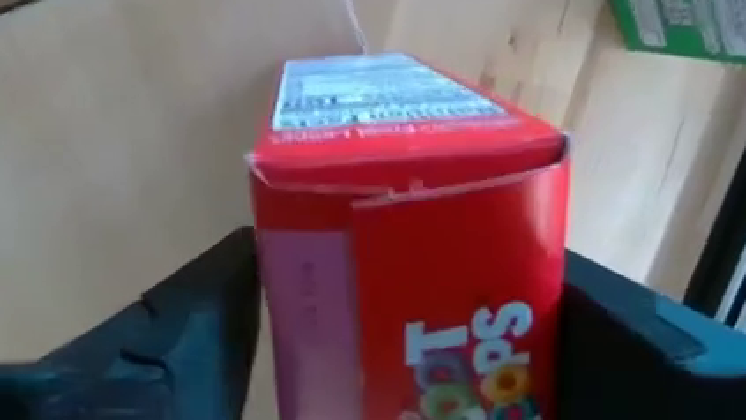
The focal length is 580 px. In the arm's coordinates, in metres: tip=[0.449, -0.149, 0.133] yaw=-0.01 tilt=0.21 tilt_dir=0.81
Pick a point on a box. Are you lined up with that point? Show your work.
Box: pixel (408, 175)
Where the gripper would land: (391, 251)
Offset right in the image ≈ -0.006 m, ignoring height (the point only appears right of the landing spot because of the viewpoint)
Offset up in the image ≈ 0.023 m
Image right, in the arm's axes = (cos(yaw), sin(yaw)) = (cos(-0.01), sin(-0.01)) = (1.000, -0.010)
Image up, in the arm's axes = (-sin(yaw), cos(yaw)) = (0.010, 1.000)
Move = offset right × image right + offset up × image up = -0.006 × (1.000, -0.010) + 0.023 × (0.010, 1.000) = (-0.006, 0.023) m
New position = tip + move = (0.449, -0.149) + (-0.006, 0.023) = (0.443, -0.126) m
Distance to move = √((-0.006)² + 0.023²) = 0.024 m
Lined up (within 0.02 m)? 0.024 ≥ 0.02, so no
